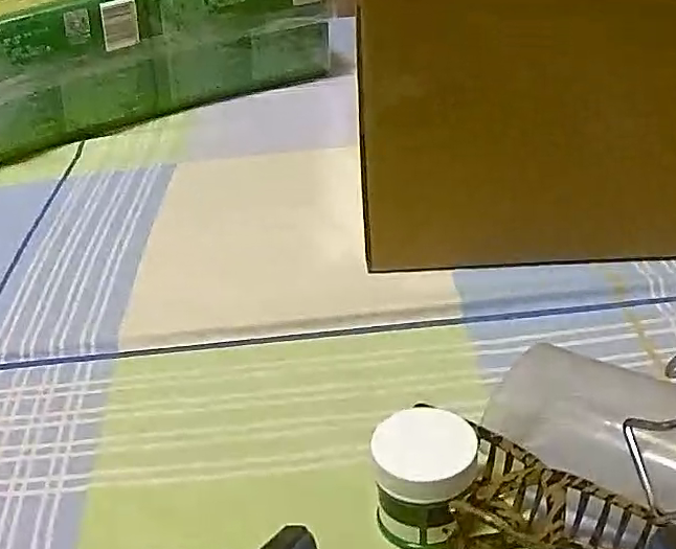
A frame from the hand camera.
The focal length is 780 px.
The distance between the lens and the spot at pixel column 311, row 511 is 23.8 cm.
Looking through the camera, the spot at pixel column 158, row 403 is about 28.7 cm away.
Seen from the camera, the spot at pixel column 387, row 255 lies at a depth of 34.0 cm.
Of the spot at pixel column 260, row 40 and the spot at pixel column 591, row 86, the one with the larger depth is the spot at pixel column 260, row 40.
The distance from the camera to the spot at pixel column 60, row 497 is 25.0 cm.
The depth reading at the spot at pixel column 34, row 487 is 25.5 cm.
